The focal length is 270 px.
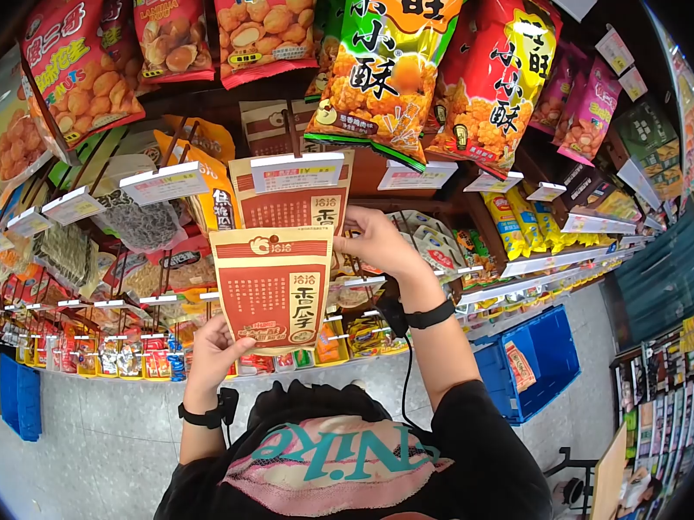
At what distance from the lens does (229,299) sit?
0.933 ft

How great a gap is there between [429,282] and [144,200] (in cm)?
35.2

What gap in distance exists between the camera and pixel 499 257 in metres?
0.549

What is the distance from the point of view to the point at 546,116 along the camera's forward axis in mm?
270

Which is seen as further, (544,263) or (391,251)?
(544,263)

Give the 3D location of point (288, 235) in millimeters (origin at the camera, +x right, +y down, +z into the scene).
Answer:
(-60, -25, 268)

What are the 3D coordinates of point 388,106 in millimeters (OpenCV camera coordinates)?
(29, -104, 157)

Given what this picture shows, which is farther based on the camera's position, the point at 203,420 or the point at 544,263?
the point at 544,263

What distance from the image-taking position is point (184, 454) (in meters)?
0.284

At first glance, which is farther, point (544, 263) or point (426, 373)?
point (544, 263)

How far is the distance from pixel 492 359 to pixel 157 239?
46.44 inches

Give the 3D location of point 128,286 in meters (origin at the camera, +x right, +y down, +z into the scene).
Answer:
(-0.549, 0.063, 0.499)

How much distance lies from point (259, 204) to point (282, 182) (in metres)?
0.059

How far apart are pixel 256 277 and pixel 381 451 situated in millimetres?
251

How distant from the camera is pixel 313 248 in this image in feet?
0.930

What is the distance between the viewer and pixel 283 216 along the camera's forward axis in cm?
30.2

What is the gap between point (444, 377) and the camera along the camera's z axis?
353 millimetres

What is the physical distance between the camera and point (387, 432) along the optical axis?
11.31 inches

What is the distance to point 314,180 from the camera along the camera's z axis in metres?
0.240

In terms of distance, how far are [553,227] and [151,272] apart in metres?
0.980

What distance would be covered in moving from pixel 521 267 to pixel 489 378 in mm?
629
